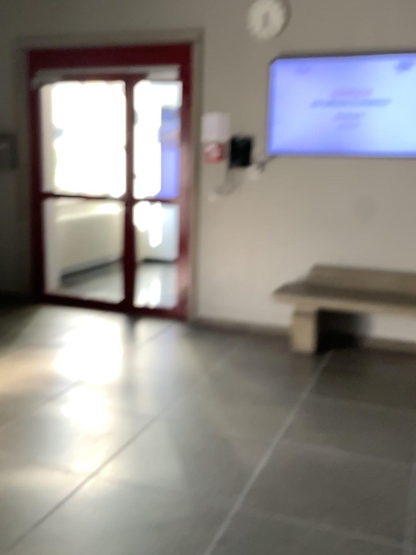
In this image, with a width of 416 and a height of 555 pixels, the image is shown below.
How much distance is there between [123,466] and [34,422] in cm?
69

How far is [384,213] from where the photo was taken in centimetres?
479

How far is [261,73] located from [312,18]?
557 mm

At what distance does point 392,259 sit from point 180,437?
2425 millimetres

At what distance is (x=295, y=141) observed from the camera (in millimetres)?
4889

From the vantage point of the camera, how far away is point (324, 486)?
276 cm

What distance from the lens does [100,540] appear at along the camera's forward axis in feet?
7.73

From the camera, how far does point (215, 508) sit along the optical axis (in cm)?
257

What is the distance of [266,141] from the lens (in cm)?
497

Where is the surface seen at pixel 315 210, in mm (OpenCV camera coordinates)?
(860, -533, 4984)

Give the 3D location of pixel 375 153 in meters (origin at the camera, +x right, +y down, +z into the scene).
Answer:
(1.26, -0.93, 4.67)

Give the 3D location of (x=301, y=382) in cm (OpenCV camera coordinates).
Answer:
(61, 69, 409)

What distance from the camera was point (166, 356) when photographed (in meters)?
4.56

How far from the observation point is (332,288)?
15.9ft

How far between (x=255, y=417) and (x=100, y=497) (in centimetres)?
113

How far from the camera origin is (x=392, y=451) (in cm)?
311

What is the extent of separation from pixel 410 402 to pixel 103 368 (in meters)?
1.98
